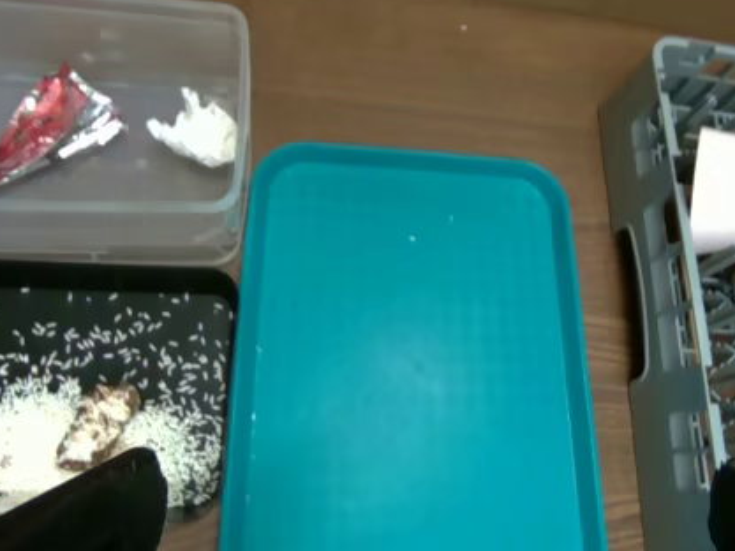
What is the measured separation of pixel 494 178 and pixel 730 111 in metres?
0.293

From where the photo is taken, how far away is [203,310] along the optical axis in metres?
0.496

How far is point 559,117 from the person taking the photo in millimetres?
606

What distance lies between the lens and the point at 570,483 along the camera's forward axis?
0.474 metres

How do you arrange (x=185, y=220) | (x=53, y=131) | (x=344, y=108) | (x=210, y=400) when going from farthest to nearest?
(x=344, y=108)
(x=53, y=131)
(x=210, y=400)
(x=185, y=220)

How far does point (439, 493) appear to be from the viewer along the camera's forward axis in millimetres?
463

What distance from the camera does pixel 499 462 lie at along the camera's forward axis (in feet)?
1.559

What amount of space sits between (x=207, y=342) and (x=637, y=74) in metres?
0.476

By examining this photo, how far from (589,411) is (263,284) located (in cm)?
30.5

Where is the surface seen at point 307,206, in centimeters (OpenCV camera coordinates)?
(-5.3, -6.3, 53.7)

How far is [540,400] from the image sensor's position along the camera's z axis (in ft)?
1.626

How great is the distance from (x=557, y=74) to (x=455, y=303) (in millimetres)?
305

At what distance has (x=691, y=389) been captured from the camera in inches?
16.78

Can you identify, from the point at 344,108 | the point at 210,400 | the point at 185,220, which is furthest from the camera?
the point at 344,108

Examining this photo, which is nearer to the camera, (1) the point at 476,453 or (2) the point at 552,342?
(1) the point at 476,453

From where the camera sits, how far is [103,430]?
450mm

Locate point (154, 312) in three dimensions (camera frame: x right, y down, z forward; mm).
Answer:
(-172, 30, 493)

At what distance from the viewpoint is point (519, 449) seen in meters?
0.480

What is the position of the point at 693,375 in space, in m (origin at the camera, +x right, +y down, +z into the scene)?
(0.259, 0.080, 0.425)

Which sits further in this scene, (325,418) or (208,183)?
(208,183)

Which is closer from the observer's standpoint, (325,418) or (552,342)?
(325,418)

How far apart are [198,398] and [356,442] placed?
0.130m

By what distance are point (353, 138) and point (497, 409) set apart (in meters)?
0.294
